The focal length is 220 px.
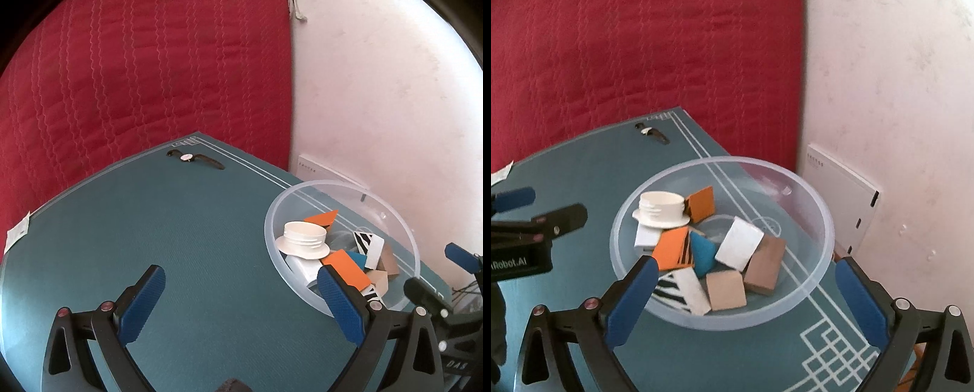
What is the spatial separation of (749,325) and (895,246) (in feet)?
2.306

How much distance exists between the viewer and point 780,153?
0.924 metres

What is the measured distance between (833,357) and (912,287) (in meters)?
0.687

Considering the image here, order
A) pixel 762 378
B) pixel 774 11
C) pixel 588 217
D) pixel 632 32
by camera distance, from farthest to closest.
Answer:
pixel 774 11
pixel 632 32
pixel 588 217
pixel 762 378

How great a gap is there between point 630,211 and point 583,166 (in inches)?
10.51

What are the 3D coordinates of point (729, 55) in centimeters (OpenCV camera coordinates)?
(-1.8, -46.4, 61.1)

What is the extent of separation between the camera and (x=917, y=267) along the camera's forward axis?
0.491m

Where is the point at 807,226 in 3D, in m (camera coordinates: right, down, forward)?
(0.081, 0.033, 0.225)

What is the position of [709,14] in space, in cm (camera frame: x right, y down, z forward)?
(-8.3, -56.6, 50.3)

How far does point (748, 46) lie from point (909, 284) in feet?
3.288

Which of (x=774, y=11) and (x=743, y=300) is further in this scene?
(x=774, y=11)

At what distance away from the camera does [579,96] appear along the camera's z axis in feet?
1.625

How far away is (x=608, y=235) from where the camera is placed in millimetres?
242

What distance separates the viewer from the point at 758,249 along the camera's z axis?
21.0cm

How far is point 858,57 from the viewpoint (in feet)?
1.650

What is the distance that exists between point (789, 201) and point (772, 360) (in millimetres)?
183

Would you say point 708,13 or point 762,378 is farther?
point 708,13

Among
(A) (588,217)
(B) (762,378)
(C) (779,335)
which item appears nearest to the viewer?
(B) (762,378)

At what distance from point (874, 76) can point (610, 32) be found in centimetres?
80.2

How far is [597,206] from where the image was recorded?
28.7 cm

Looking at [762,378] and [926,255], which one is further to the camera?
[926,255]

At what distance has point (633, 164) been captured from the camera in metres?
0.376

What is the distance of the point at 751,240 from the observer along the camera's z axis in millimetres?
203
